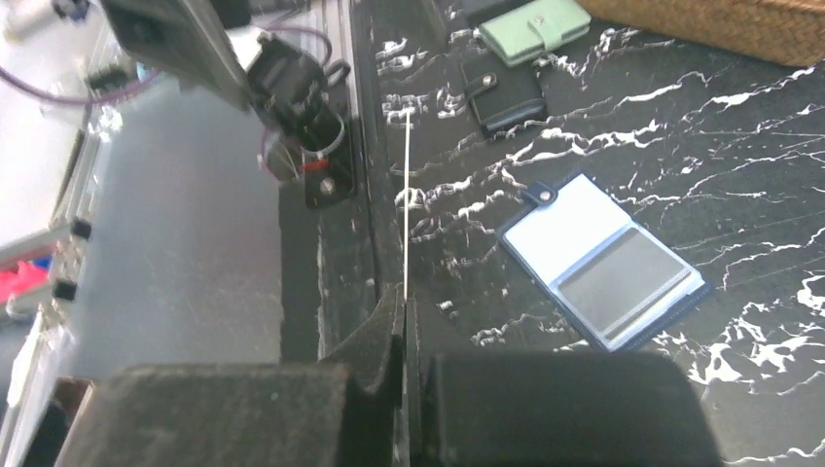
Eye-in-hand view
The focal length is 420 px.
[request] Grasp planning: width of the card holder at (502, 89)?
[reply] 7.8 centimetres
